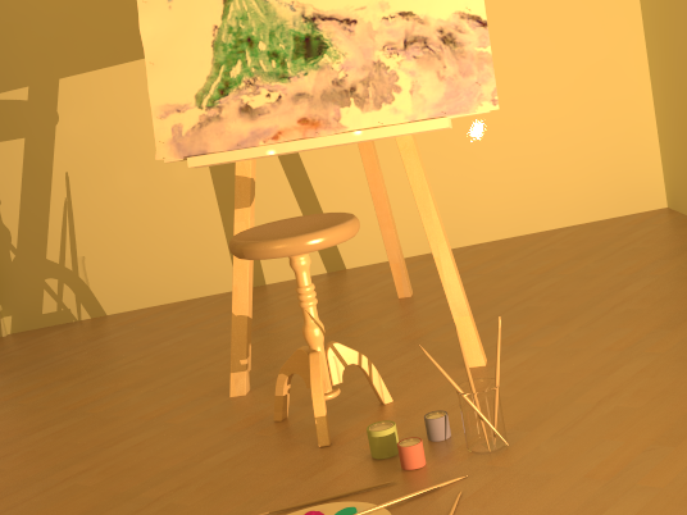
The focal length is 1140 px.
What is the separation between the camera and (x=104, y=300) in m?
5.09

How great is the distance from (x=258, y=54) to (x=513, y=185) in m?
1.98

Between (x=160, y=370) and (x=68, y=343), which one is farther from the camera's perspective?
(x=68, y=343)

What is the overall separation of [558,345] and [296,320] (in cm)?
124

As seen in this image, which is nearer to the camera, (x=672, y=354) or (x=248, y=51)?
(x=672, y=354)

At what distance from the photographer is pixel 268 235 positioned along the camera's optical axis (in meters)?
3.08

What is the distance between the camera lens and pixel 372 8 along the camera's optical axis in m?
3.34

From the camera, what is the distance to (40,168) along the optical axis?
497 cm

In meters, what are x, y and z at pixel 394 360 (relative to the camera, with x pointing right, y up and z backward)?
(0.16, -0.32, -3.59)

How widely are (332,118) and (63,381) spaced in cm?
148

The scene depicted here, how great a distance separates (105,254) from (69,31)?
0.96 meters

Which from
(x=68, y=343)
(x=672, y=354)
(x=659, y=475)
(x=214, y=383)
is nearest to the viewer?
(x=659, y=475)

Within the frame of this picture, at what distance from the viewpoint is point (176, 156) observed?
3482mm

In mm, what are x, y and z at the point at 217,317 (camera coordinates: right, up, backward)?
(-505, -239, -4662)

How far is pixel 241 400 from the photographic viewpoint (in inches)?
137

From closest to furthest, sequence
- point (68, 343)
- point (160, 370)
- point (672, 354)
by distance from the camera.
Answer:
point (672, 354) < point (160, 370) < point (68, 343)

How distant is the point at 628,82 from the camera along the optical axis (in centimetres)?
503

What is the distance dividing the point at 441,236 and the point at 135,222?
2.05 m

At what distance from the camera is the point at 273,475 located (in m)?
2.83

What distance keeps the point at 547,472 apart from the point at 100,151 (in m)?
3.02

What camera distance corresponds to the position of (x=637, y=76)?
5.03 m

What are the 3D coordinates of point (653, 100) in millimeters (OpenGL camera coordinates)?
(1406, 714, -5053)

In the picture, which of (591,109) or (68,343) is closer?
(68,343)
